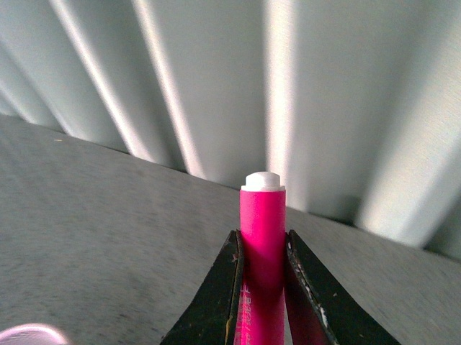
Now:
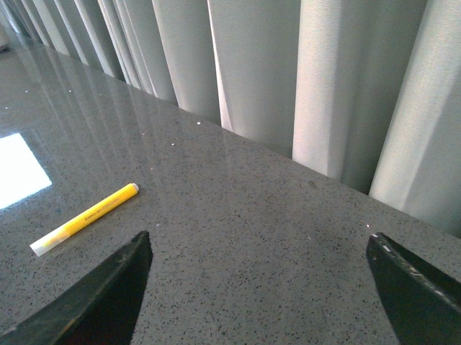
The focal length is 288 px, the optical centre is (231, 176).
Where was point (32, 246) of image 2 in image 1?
out of view
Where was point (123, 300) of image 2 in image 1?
on the gripper
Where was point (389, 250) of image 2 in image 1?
on the gripper
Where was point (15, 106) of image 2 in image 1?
out of view
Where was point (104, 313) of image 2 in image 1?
on the gripper
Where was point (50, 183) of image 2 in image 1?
out of view
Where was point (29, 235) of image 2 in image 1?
out of view
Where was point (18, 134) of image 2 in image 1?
out of view
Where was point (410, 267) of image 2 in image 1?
on the gripper
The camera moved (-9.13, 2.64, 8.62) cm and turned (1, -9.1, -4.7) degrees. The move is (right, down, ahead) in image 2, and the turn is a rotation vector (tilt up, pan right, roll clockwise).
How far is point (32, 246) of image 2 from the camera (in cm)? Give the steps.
Same point in image 1: out of view, so can't triangulate
Depth ≈ 30.2 cm
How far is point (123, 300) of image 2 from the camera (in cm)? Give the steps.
Same point in image 1: it moves with the camera, so can't triangulate
Depth ≈ 7.9 cm
